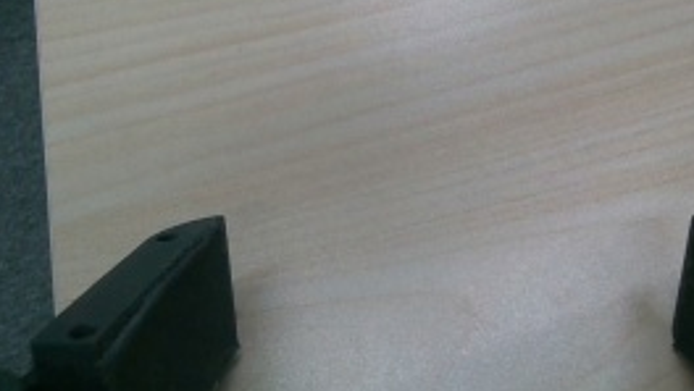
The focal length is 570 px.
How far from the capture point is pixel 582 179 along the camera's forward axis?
114 mm

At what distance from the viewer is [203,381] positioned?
84 millimetres

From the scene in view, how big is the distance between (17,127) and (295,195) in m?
1.105

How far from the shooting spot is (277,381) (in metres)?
0.098

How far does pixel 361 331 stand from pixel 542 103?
65 millimetres

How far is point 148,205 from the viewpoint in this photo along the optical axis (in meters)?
0.119

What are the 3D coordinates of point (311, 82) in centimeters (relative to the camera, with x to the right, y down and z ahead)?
(-0.8, -2.6, 13.3)

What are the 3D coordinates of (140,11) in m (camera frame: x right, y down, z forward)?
(-0.051, -0.046, 0.149)

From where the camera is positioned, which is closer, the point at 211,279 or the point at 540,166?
the point at 211,279

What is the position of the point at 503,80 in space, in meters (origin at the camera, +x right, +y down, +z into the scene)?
(0.036, -0.027, 0.129)

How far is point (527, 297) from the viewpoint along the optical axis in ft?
0.335

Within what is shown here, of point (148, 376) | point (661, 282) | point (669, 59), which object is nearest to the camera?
point (148, 376)

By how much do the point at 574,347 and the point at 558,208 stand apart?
2.8 cm

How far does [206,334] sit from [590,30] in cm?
11.4

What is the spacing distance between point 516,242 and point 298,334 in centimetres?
4.5

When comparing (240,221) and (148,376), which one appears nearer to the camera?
(148,376)

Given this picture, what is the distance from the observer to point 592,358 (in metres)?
0.095

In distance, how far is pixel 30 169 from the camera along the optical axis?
1009mm

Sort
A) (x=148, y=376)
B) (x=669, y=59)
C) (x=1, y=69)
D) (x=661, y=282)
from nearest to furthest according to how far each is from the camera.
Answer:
(x=148, y=376)
(x=661, y=282)
(x=669, y=59)
(x=1, y=69)

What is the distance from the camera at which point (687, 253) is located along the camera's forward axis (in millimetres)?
81

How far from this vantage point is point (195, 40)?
0.142 meters

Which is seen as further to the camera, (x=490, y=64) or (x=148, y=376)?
(x=490, y=64)

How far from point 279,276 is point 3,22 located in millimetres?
1321
